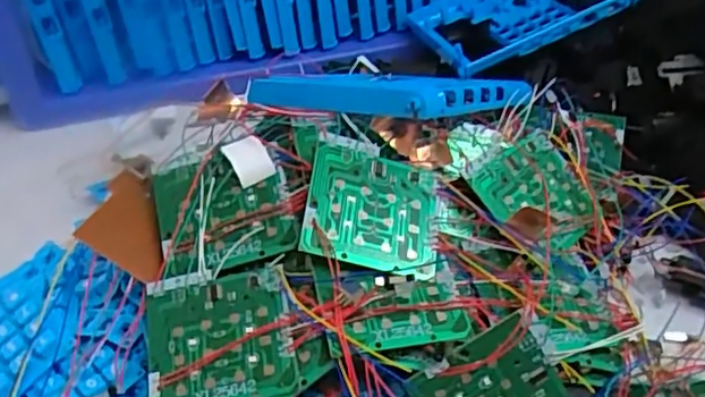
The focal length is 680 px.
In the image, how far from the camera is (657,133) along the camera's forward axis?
512mm

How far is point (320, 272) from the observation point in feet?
1.142

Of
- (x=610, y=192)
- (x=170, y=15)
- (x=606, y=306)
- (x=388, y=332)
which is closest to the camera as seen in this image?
(x=388, y=332)

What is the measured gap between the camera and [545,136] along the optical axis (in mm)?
424

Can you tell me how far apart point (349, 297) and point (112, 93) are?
32.5 centimetres

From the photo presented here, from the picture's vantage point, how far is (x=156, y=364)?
33.6 cm

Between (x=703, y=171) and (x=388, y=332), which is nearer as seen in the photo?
(x=388, y=332)

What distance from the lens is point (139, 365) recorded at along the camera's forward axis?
14.38 inches

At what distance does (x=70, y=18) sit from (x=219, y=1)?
112 millimetres

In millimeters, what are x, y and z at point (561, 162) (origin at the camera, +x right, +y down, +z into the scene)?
(131, -22, 421)

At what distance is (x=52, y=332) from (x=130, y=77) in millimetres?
251

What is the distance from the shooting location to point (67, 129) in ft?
1.798

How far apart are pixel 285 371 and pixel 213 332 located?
0.142 feet

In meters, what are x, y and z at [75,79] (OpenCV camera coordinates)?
(-0.219, -0.094, 0.546)

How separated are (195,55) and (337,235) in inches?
11.98

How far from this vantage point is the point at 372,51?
61.7cm

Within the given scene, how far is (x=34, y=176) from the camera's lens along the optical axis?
0.513 m

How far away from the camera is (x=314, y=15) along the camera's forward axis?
587 millimetres

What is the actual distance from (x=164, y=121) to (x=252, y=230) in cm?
21.6

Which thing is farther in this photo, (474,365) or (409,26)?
(409,26)

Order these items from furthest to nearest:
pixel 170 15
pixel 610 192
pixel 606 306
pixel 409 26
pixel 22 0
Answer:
pixel 409 26
pixel 170 15
pixel 22 0
pixel 610 192
pixel 606 306

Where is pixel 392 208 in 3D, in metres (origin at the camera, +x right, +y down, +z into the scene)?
(0.022, 0.005, 0.365)

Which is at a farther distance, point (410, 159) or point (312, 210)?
point (410, 159)
